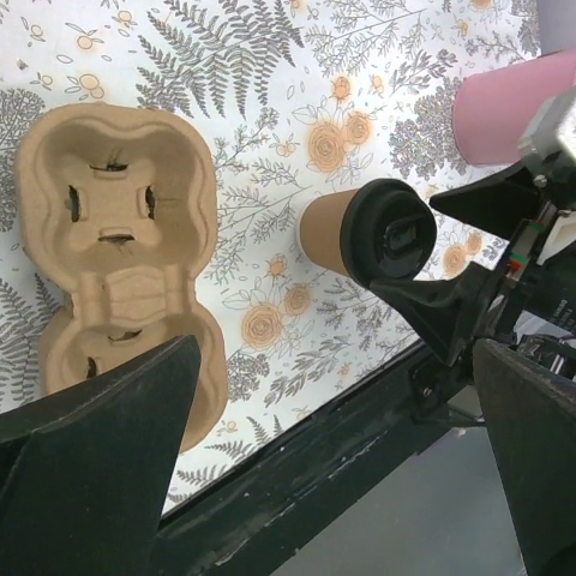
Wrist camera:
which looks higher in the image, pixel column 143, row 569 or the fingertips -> the fingertips
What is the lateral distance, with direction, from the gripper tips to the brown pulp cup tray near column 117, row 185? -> left: 14.0 centimeters
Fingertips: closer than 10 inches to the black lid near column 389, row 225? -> yes
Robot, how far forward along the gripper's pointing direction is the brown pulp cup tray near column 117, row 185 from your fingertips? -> 15.9 centimeters
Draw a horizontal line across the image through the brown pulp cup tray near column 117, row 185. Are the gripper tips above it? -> no
